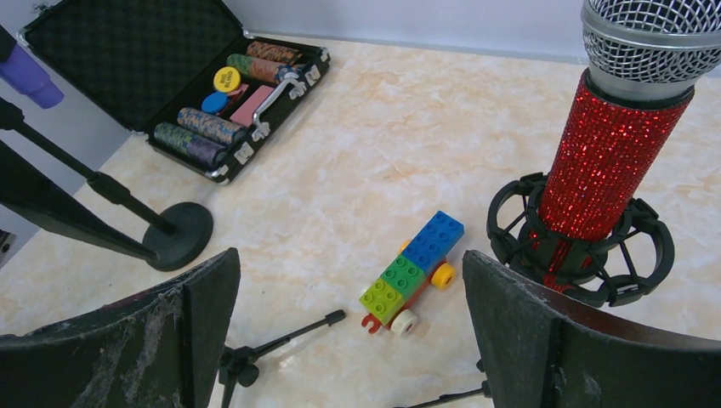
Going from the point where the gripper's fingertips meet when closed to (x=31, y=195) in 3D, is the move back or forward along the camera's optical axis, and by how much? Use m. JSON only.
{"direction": "forward", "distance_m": 0.053}

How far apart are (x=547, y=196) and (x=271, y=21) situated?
2.604ft

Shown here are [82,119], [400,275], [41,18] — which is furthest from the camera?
[82,119]

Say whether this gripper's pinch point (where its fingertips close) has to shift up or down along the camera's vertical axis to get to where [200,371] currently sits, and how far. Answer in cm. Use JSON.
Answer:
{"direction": "down", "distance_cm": 2.9}

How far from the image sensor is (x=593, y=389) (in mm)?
66

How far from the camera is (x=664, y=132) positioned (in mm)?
144

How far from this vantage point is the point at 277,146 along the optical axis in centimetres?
58.9

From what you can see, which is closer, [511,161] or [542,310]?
[542,310]

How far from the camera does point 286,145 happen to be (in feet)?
1.917

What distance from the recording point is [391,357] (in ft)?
1.215

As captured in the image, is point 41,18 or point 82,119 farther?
point 82,119

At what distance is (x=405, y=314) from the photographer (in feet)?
1.195

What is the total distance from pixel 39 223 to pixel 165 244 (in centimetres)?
31.0

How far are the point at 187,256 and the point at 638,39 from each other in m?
0.522

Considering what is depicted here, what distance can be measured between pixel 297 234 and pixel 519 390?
0.409 metres

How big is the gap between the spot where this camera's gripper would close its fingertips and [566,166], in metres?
0.113

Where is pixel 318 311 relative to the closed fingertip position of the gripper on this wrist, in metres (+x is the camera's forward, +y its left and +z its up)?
(0.270, 0.044, -0.099)

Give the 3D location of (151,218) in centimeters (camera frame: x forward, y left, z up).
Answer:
(49.0, 28.0, -1.5)

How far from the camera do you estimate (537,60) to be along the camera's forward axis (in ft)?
1.761

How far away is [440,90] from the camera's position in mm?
558

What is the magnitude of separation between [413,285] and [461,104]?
298mm

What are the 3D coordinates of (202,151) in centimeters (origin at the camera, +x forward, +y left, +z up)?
(56.1, 24.2, 8.4)

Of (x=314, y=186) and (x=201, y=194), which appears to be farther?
(x=201, y=194)

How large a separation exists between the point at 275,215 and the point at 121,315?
0.437m

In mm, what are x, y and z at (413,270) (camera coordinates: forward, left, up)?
(363, -52, -63)

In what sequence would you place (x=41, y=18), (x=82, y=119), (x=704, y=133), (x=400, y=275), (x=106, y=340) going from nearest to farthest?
1. (x=106, y=340)
2. (x=400, y=275)
3. (x=704, y=133)
4. (x=41, y=18)
5. (x=82, y=119)

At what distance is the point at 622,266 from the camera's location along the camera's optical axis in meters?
0.357
